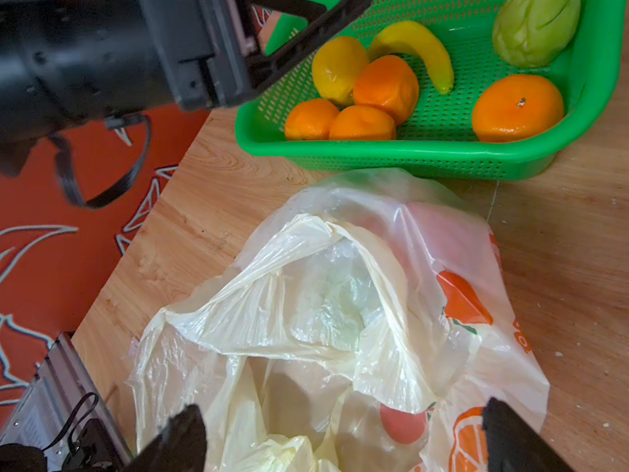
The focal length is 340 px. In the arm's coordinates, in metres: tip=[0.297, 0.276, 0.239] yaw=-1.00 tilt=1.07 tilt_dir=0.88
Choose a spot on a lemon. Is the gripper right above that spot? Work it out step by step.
Lemon: pixel (339, 69)
Going straight down, the gripper lands at: (451, 425)
Gap right in the picture: about -0.082 m
Gap up in the picture: about 0.353 m
Picture right, in the arm's axes = (cos(yaw), sin(yaw)) = (cos(-1.00), sin(-1.00)) = (0.540, -0.841)
Picture up, in the arm's axes = (-sin(yaw), cos(yaw)) = (0.841, 0.540)
Move = gap right * picture right + gap up * picture up = -0.082 * (0.540, -0.841) + 0.353 * (0.841, 0.540) = (0.253, 0.260) m
Goal = tip + move = (0.297, 0.276) + (0.253, 0.260) = (0.550, 0.536) m
Length of the move = sqrt(0.253^2 + 0.260^2) = 0.363 m
Lined up (within 0.02 m)? 0.363 >= 0.02, so no
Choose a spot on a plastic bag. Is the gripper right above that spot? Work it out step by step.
Plastic bag: pixel (345, 324)
Going straight down, the gripper lands at: (451, 425)
Gap right in the picture: about -0.067 m
Gap up in the picture: about 0.060 m
Picture right, in the arm's axes = (cos(yaw), sin(yaw)) = (cos(-1.00), sin(-1.00)) = (0.540, -0.841)
Picture up, in the arm's axes = (-sin(yaw), cos(yaw)) = (0.841, 0.540)
Move = gap right * picture right + gap up * picture up = -0.067 * (0.540, -0.841) + 0.060 * (0.841, 0.540) = (0.014, 0.089) m
Goal = tip + move = (0.297, 0.276) + (0.014, 0.089) = (0.311, 0.365) m
Length of the move = sqrt(0.014^2 + 0.089^2) = 0.090 m
Lined up (within 0.02 m)? 0.090 >= 0.02, so no
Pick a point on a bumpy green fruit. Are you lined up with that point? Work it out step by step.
Bumpy green fruit: pixel (534, 24)
Going straight down, the gripper lands at: (451, 425)
Gap right in the picture: about 0.116 m
Gap up in the picture: about 0.297 m
Picture right, in the arm's axes = (cos(yaw), sin(yaw)) = (cos(-1.00), sin(-1.00)) = (0.540, -0.841)
Picture up, in the arm's axes = (-sin(yaw), cos(yaw)) = (0.841, 0.540)
Move = gap right * picture right + gap up * picture up = 0.116 * (0.540, -0.841) + 0.297 * (0.841, 0.540) = (0.312, 0.063) m
Goal = tip + move = (0.297, 0.276) + (0.312, 0.063) = (0.609, 0.339) m
Length of the move = sqrt(0.312^2 + 0.063^2) = 0.318 m
Lined up (within 0.02 m)? 0.318 >= 0.02, so no
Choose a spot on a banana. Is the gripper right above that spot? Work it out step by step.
Banana: pixel (418, 47)
Going straight down, the gripper lands at: (451, 425)
Gap right in the picture: about 0.009 m, ignoring height (the point only appears left of the landing spot because of the viewpoint)
Gap up in the picture: about 0.369 m
Picture right, in the arm's axes = (cos(yaw), sin(yaw)) = (cos(-1.00), sin(-1.00)) = (0.540, -0.841)
Picture up, in the arm's axes = (-sin(yaw), cos(yaw)) = (0.841, 0.540)
Move = gap right * picture right + gap up * picture up = 0.009 * (0.540, -0.841) + 0.369 * (0.841, 0.540) = (0.315, 0.192) m
Goal = tip + move = (0.297, 0.276) + (0.315, 0.192) = (0.612, 0.468) m
Length of the move = sqrt(0.315^2 + 0.192^2) = 0.369 m
Lined up (within 0.02 m)? 0.369 >= 0.02, so no
